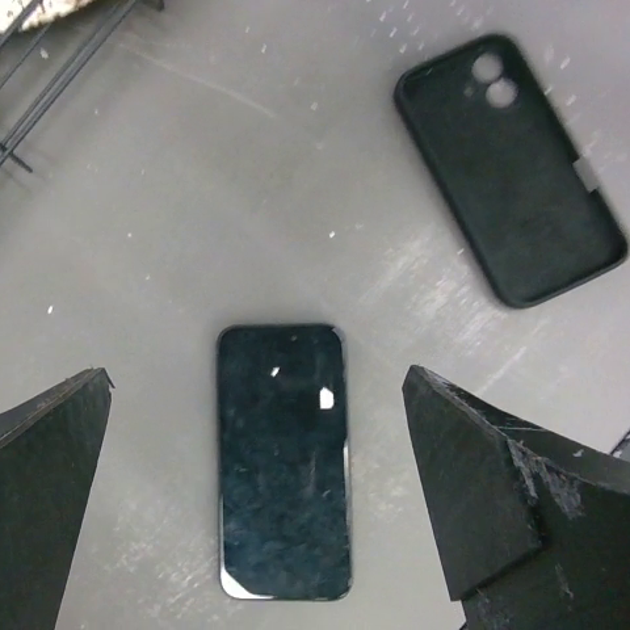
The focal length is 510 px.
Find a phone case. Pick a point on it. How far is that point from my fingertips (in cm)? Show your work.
Where the fingertips would meet: at (254, 382), depth ≈ 14.9 cm
Phone case: at (530, 210), depth ≈ 28.7 cm
Forward = object depth - fingertip depth = 28.7 - 14.9 = 13.8 cm
Right of the fingertips ≈ 15.7 cm
Down from the fingertips ≈ -7.8 cm
Total distance = √(forward² + right² + down²) = √(13.8² + 15.7² + (-7.8)²) = 22.3 cm
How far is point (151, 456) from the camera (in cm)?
28.6
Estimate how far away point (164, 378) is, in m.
0.290
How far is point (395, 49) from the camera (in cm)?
30.3
